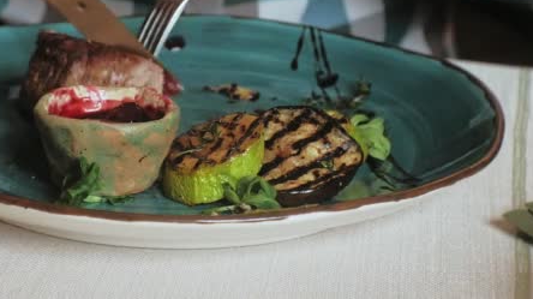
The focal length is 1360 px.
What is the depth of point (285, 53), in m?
0.787
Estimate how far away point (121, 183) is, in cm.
63.0
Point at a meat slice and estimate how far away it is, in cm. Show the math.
Position in the image: (89, 67)
Edges: (29, 64), (174, 77)
Size in pixels = sqrt((174 - 29)^2 + (77 - 64)^2) = 146 px
Physical size: about 7.6 cm
Depth = focal length * physical size / size in pixels = 1360 * 7.6 / 146 = 70.8 cm
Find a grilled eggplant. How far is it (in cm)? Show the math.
Position in the image: (306, 155)
Edges: (269, 109), (337, 191)
Size in pixels = sqrt((337 - 269)^2 + (191 - 109)^2) = 107 px
Physical size: about 5.0 cm
Depth = focal length * physical size / size in pixels = 1360 * 5.0 / 107 = 63.6 cm
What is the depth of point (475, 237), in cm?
61.4
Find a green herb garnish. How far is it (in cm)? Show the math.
Position in the image: (247, 196)
Edges: (204, 211), (275, 190)
Size in pixels = sqrt((275 - 204)^2 + (211 - 190)^2) = 74 px
Physical size: about 3.3 cm
Depth = focal length * physical size / size in pixels = 1360 * 3.3 / 74 = 60.6 cm
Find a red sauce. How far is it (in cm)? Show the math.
Position in the image: (107, 106)
Edges: (49, 103), (167, 107)
Size in pixels = sqrt((167 - 49)^2 + (107 - 103)^2) = 118 px
Physical size: about 5.7 cm
Depth = focal length * physical size / size in pixels = 1360 * 5.7 / 118 = 65.7 cm
